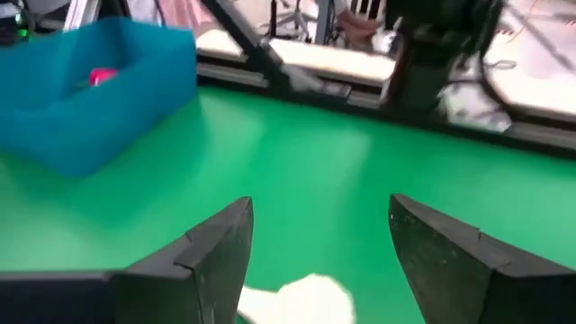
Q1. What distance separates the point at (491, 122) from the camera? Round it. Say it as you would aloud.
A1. Twenty-nine centimetres.

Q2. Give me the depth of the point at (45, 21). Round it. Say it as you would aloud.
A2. Forty-five centimetres.

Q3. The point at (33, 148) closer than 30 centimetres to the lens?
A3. Yep.

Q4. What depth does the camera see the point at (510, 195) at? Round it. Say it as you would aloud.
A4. Twenty-four centimetres.

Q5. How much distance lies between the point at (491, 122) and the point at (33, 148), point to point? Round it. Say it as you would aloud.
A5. Forty-one centimetres.

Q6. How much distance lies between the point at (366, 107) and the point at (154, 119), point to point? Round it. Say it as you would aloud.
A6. Twenty-two centimetres.

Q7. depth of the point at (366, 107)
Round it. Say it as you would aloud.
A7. Thirty-one centimetres.

